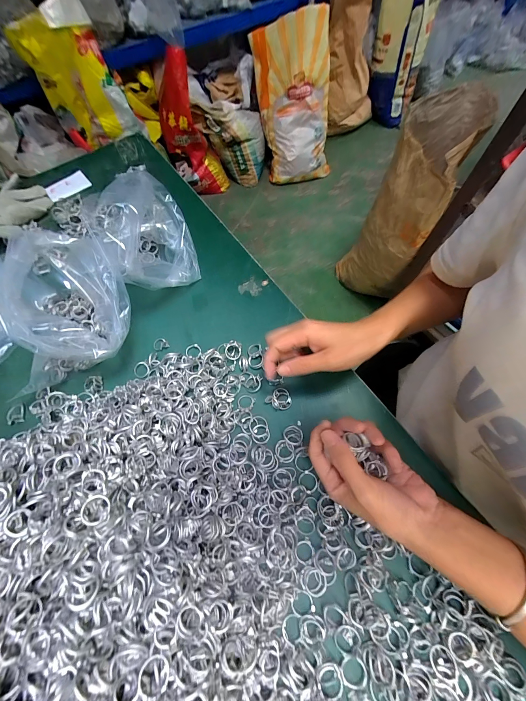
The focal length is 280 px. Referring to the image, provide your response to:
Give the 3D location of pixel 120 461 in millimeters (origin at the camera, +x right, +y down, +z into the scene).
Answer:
(-134, 104, 262)

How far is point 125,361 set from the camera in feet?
1.240

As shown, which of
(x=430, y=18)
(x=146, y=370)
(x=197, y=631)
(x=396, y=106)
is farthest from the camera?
(x=396, y=106)

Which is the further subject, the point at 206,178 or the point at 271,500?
the point at 206,178

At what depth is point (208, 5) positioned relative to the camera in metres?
1.249

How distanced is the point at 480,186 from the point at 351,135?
1554 mm

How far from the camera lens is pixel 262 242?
146.1 centimetres

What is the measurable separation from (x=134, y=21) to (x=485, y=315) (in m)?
1.771

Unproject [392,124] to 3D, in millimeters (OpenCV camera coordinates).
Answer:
(828, -1446, 1776)

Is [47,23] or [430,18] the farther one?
[430,18]

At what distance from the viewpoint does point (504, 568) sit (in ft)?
0.660

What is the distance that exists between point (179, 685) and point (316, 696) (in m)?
0.122

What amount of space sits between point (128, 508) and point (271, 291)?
0.311 m

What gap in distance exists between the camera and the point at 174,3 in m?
1.196

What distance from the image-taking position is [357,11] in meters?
1.345

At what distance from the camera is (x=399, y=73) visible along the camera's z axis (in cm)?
159.2

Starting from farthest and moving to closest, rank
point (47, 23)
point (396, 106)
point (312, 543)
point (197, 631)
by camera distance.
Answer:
point (396, 106), point (47, 23), point (312, 543), point (197, 631)

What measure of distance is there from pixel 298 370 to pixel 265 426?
0.085 metres

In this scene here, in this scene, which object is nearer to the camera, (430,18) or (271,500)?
(271,500)

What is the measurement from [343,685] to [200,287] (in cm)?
45.2

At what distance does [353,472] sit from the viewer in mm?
225

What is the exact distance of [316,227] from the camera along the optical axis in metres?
1.503

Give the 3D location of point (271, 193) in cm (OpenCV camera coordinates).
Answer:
(5.2, -92.0, 163.0)
